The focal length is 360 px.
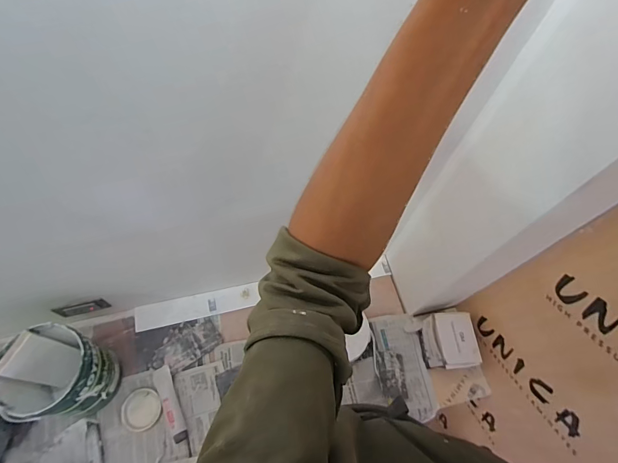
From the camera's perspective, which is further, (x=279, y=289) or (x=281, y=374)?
(x=279, y=289)

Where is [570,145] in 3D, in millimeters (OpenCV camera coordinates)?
(322, -106, 463)

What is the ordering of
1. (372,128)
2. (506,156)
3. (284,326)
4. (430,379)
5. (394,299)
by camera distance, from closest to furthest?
(372,128) < (284,326) < (506,156) < (430,379) < (394,299)

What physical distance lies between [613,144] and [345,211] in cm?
36.7

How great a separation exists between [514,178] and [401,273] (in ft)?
1.697

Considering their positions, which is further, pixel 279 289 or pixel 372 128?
pixel 279 289

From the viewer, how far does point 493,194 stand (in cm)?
60.8

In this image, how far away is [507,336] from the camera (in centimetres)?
95.5

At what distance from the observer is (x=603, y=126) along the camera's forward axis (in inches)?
16.52

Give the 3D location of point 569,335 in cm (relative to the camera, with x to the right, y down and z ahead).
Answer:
(61.4, 24.8, 88.4)

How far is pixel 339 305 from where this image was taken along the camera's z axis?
0.843 ft

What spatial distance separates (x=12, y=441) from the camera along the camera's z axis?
741 millimetres

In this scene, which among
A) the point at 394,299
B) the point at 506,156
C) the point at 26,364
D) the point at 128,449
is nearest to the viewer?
the point at 506,156

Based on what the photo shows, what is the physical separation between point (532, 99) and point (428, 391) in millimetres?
737

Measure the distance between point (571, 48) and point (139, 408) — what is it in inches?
40.09

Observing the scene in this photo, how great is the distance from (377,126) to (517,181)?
17.21 inches

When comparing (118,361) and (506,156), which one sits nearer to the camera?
(506,156)

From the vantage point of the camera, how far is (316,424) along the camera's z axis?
0.211 meters

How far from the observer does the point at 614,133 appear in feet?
1.346

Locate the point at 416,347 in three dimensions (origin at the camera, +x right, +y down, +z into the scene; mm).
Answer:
(286, 310, 985)

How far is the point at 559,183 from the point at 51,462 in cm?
108.8

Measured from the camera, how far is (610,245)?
58.5 cm

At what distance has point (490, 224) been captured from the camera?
63.8 centimetres
